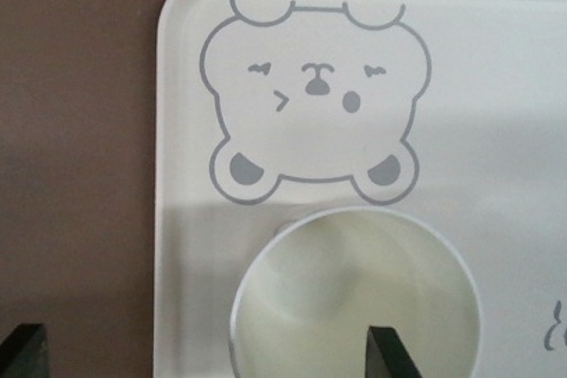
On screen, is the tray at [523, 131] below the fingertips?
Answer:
no
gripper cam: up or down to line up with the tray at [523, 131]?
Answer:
up
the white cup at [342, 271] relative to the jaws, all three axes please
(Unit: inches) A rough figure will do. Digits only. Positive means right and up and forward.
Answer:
[2, 0, 3]
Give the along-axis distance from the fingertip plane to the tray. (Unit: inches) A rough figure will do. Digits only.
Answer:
4
